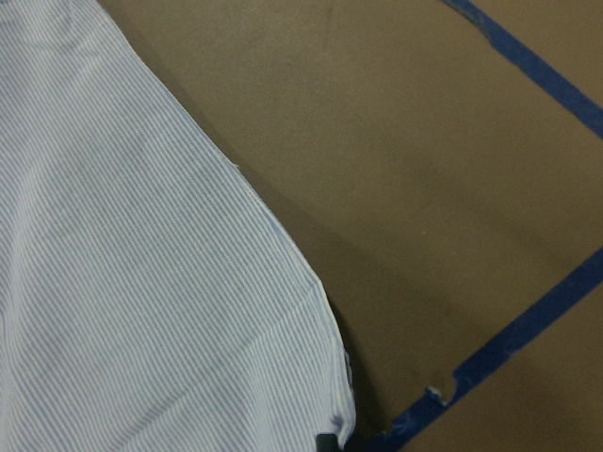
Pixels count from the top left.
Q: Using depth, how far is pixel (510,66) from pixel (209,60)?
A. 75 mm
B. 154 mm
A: B
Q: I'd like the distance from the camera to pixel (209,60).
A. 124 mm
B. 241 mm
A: B
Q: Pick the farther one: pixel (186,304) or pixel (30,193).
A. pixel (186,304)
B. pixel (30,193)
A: B
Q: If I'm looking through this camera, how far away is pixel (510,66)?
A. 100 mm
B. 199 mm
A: B
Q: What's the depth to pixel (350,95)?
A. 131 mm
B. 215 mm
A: B
